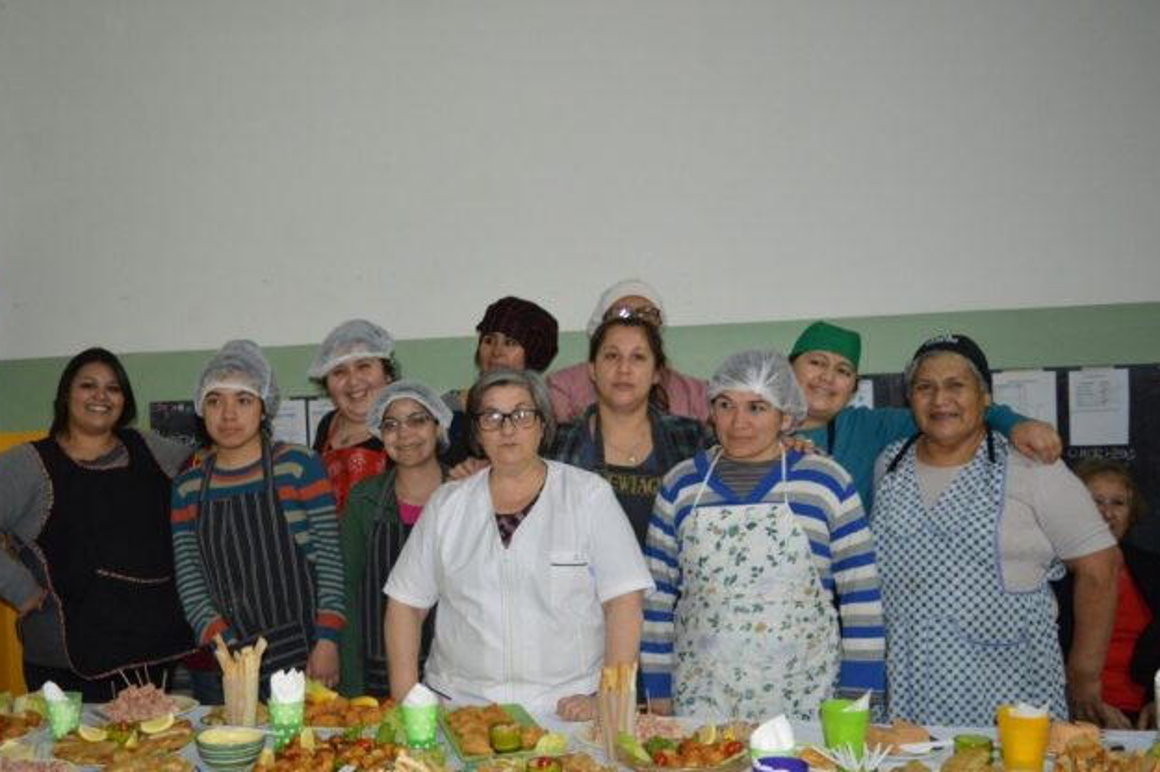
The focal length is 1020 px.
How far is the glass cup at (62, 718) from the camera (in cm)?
294.7
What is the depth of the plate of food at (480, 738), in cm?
263.7
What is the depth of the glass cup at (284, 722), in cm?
281.1
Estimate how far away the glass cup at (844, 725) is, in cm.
246.1
